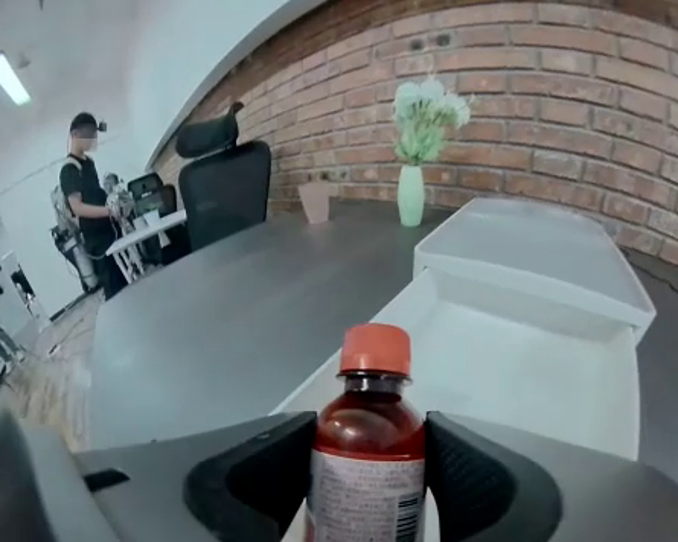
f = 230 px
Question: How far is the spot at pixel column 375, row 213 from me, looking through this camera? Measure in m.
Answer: roughly 0.646 meters

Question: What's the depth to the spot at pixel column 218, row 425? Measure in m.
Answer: roughly 0.166 meters

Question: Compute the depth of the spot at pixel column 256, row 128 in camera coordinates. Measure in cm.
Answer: roughly 107.5 centimeters

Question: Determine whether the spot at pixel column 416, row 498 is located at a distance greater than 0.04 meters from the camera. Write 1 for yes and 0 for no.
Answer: 1

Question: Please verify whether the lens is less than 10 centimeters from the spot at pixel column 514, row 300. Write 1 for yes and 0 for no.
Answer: 0

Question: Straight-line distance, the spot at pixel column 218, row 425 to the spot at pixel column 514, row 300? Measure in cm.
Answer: roughly 27.6 centimeters

